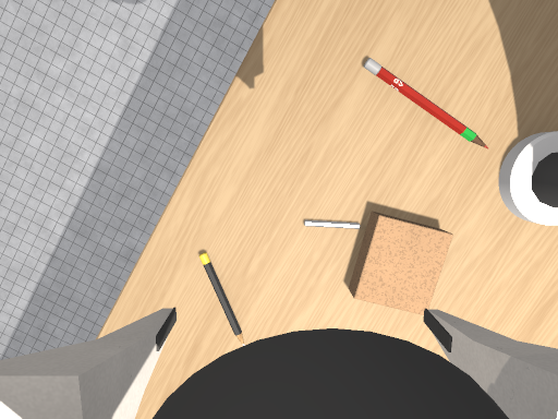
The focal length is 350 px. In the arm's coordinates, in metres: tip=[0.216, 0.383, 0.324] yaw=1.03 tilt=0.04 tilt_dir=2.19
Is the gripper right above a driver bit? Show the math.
Driver bit: at (331, 224)
Going straight down, the gripper lands at: (281, 208)
Offset right in the image: about 0.050 m
Offset up in the image: about -0.015 m
Image right, in the arm's axes = (cos(yaw), sin(yaw)) = (cos(1.03), sin(1.03)) = (0.515, 0.857)
Image up, in the arm's axes = (-sin(yaw), cos(yaw)) = (-0.857, 0.515)
Move = offset right * image right + offset up * image up = 0.050 * (0.515, 0.857) + (-0.015) * (-0.857, 0.515) = (0.039, 0.035) m
New position = tip + move = (0.216, 0.383) + (0.039, 0.035) = (0.255, 0.418) m
Distance to move = sqrt(0.039^2 + 0.035^2) = 0.052 m
Lined up (within 0.02 m)? 0.052 >= 0.02, so no
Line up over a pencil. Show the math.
Pencil: at (221, 296)
Going straight down, the gripper lands at: (281, 208)
Offset right in the image: about -0.059 m
Offset up in the image: about -0.088 m
Image right, in the arm's axes = (cos(yaw), sin(yaw)) = (cos(1.03), sin(1.03)) = (0.515, 0.857)
Image up, in the arm's axes = (-sin(yaw), cos(yaw)) = (-0.857, 0.515)
Move = offset right * image right + offset up * image up = -0.059 * (0.515, 0.857) + (-0.088) * (-0.857, 0.515) = (0.045, -0.096) m
New position = tip + move = (0.216, 0.383) + (0.045, -0.096) = (0.261, 0.287) m
Distance to move = sqrt(0.045^2 + (-0.096)^2) = 0.106 m
Lined up before moving (within 0.02 m)? 0.106 >= 0.02, so no
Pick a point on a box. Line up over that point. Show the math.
Box: at (399, 263)
Going straight down, the gripper lands at: (281, 208)
Offset right in the image: about 0.111 m
Offset up in the image: about -0.047 m
Image right, in the arm's axes = (cos(yaw), sin(yaw)) = (cos(1.03), sin(1.03)) = (0.515, 0.857)
Image up, in the arm's axes = (-sin(yaw), cos(yaw)) = (-0.857, 0.515)
Move = offset right * image right + offset up * image up = 0.111 * (0.515, 0.857) + (-0.047) * (-0.857, 0.515) = (0.097, 0.071) m
New position = tip + move = (0.216, 0.383) + (0.097, 0.071) = (0.313, 0.454) m
Distance to move = sqrt(0.097^2 + 0.071^2) = 0.120 m
Lined up before moving (within 0.02 m)? 0.120 >= 0.02, so no
